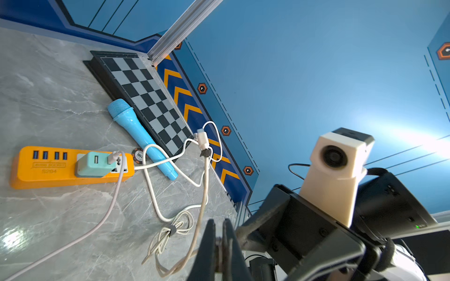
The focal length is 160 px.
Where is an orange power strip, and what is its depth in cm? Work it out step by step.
Position in the image: (48, 173)
Edges: (63, 148), (65, 185)
Apparent size = √((65 − 63)² + (185 − 148)²) = 37 px
Real size ≈ 5.5 cm
Depth = focal length × real size / apparent size = 160 × 5.5 / 37 = 23.8 cm
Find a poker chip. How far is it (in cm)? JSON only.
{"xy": [138, 155], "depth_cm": 39.6}
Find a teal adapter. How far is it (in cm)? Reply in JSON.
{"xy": [94, 165], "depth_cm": 23.9}
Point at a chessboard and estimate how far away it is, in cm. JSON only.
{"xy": [145, 97], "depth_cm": 45.4}
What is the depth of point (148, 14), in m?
0.494
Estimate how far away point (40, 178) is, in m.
0.218
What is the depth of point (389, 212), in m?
0.175
